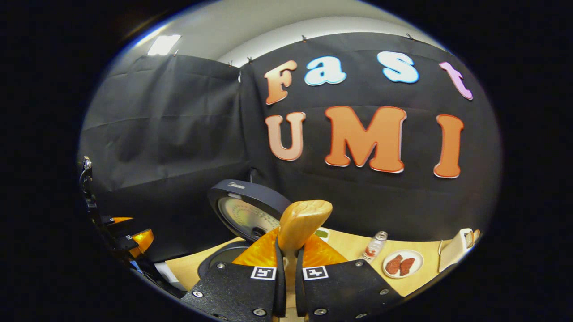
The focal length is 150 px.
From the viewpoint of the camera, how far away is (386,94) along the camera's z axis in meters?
0.431

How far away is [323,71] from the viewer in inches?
22.29

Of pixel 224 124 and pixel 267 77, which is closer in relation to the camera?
pixel 267 77

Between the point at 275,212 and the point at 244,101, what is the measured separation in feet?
3.355

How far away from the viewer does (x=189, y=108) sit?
743mm

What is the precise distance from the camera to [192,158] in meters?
0.816

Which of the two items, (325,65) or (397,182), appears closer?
(397,182)

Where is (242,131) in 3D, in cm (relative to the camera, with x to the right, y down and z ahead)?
(-35.0, -28.3, 104.0)

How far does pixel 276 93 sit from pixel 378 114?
58.6cm

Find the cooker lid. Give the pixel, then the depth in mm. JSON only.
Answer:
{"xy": [245, 214], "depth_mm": 301}

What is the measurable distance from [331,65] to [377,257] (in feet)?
3.365

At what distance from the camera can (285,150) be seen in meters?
0.807

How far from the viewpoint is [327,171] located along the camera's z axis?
26.73 inches

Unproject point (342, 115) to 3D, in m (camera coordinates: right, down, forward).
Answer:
(0.245, -0.246, 0.574)

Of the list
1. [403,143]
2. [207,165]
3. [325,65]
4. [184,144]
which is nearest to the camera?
[403,143]

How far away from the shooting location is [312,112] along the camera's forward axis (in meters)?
0.662

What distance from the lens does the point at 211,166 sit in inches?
35.70

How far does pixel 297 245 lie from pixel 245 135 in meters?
1.033
